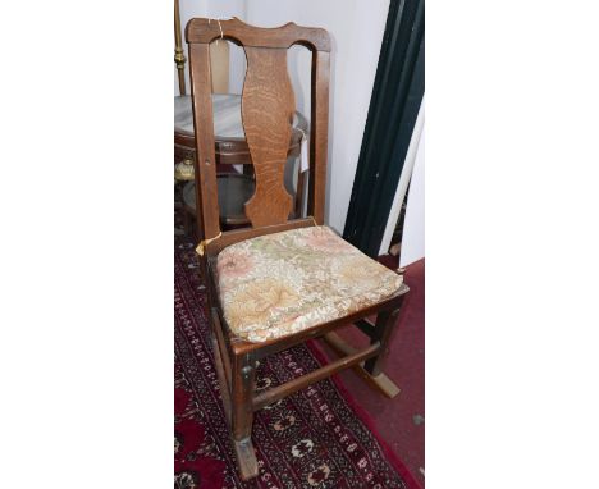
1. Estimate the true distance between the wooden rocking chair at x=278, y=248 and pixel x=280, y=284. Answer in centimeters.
Straight line: 14.5 cm.
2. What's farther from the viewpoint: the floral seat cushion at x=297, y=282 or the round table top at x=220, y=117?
The round table top is further.
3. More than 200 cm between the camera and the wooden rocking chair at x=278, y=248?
no
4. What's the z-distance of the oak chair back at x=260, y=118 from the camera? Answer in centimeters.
Close to 106.6 cm.
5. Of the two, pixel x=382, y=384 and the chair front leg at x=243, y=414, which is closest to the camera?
The chair front leg at x=243, y=414 is closer to the camera.
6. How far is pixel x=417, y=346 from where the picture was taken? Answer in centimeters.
Looks like 145.5 cm.
